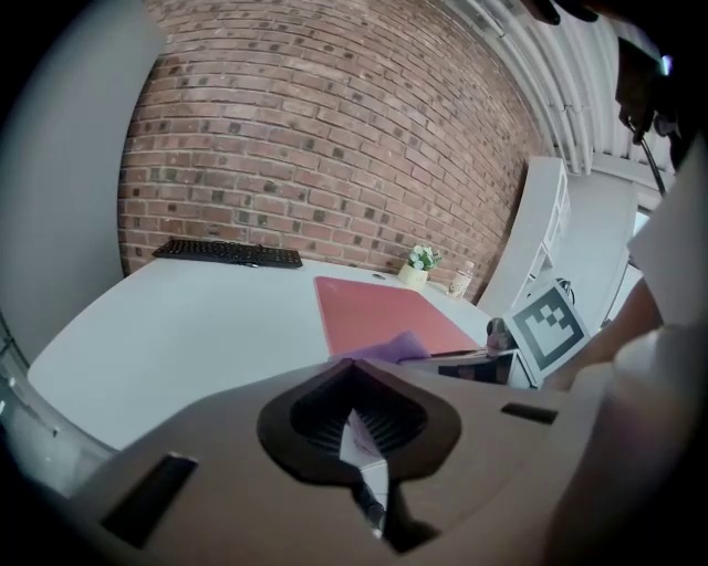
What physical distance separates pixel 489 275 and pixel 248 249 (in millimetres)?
1648

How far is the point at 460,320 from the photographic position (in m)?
0.496

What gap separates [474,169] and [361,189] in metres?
0.691

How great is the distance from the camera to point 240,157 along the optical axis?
0.405 meters

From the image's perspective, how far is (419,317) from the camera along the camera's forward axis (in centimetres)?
43.0

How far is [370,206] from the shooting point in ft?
2.045

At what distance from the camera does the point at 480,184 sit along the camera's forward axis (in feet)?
2.442

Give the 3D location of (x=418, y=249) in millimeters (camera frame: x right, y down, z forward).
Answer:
(258, -117, 609)

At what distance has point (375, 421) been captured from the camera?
0.079 meters

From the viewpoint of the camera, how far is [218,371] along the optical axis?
6.01 inches

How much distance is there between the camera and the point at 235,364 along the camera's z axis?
0.563 ft

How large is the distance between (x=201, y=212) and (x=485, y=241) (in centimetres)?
153.5

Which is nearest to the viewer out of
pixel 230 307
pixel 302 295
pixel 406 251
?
pixel 230 307

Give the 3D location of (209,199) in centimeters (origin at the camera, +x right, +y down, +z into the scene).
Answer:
(-47.2, -26.8, 42.4)

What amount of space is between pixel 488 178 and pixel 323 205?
1.002 m

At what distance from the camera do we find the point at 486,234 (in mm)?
941

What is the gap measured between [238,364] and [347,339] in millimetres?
173

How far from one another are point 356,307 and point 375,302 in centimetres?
7.7

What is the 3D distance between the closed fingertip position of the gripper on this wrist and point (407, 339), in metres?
0.105

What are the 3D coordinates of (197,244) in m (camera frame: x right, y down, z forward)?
(-0.461, -0.105, 0.389)

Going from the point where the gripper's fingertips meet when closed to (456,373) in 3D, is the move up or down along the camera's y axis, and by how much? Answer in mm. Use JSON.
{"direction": "down", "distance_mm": 35}

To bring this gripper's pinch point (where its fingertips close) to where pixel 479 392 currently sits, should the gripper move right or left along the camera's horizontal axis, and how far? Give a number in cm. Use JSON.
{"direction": "right", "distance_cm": 4.9}

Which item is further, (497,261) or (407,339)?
(497,261)

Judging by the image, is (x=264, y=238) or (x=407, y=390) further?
(x=264, y=238)

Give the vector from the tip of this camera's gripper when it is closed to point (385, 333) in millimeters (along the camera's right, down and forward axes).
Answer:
(62, 56, 218)

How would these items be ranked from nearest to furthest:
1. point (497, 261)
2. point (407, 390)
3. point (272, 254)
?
1. point (407, 390)
2. point (272, 254)
3. point (497, 261)
